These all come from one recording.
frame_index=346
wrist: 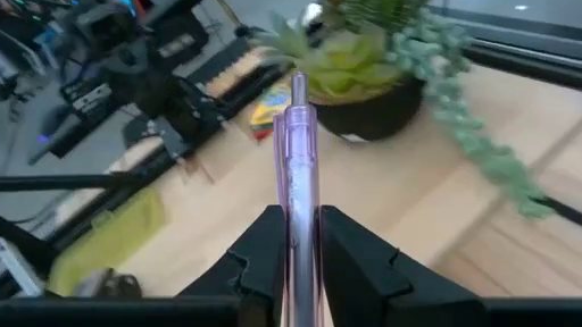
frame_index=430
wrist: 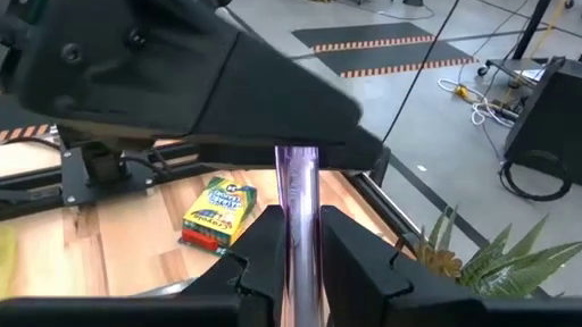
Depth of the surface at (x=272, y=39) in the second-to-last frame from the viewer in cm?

About 30.4 centimetres.

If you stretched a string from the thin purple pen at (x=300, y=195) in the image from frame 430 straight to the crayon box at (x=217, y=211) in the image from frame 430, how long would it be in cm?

Around 42.6 centimetres, point to point.

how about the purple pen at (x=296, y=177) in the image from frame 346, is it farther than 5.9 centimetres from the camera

yes

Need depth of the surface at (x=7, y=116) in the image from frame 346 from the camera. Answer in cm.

It's about 447.8 centimetres away.

